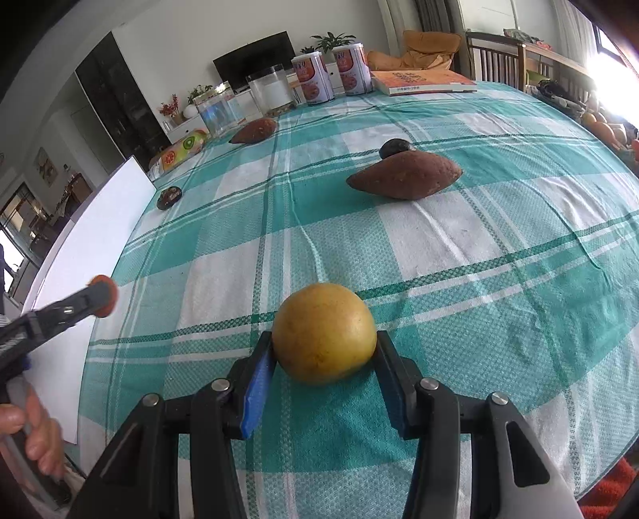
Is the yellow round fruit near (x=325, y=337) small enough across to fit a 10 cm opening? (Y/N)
Y
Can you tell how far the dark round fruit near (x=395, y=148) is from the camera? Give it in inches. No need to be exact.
Estimated at 7 in.
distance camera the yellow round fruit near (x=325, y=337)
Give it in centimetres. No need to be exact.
The camera is 9 cm from the yellow round fruit near (x=325, y=337).
